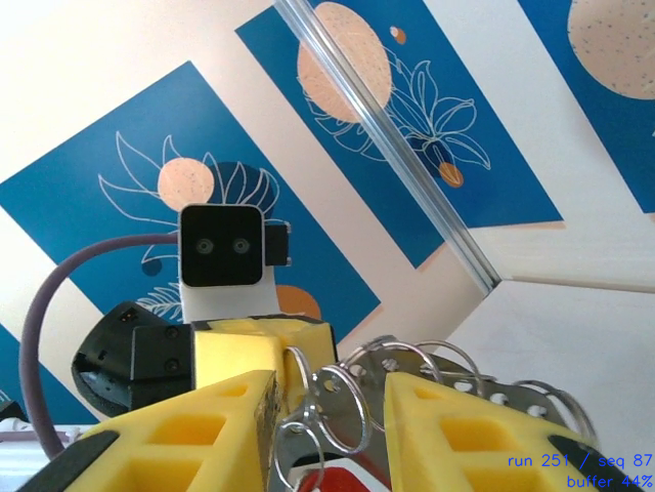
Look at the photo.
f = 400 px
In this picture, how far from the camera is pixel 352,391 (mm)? 131
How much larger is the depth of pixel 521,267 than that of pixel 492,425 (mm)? 753
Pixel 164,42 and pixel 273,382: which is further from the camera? pixel 164,42
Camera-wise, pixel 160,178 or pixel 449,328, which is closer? pixel 160,178
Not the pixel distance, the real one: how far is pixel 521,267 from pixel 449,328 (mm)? 207
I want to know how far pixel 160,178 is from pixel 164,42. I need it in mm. 255
